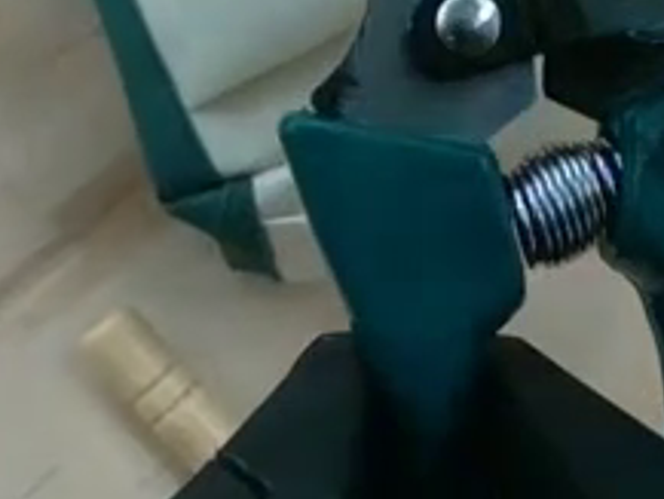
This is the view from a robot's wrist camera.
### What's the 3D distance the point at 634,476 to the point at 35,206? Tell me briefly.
About 21.1cm.

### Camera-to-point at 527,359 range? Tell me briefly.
It's 9.8cm away.

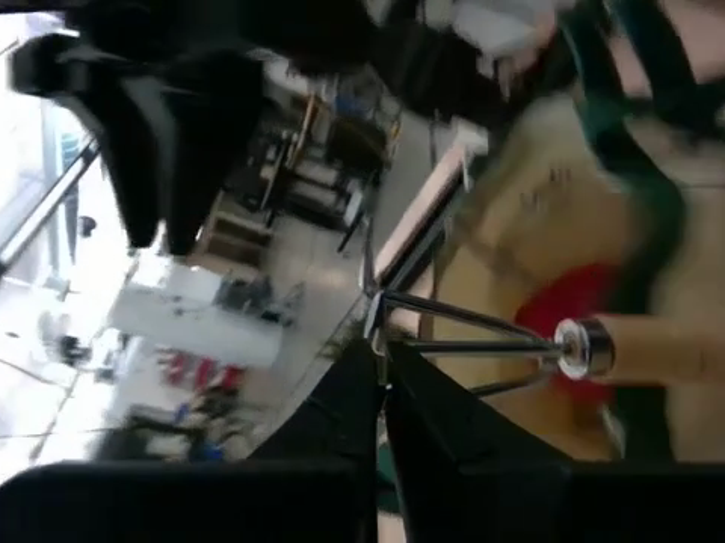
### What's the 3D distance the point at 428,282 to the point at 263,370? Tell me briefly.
About 482.2cm.

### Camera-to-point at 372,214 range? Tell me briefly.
It's 419.8cm away.

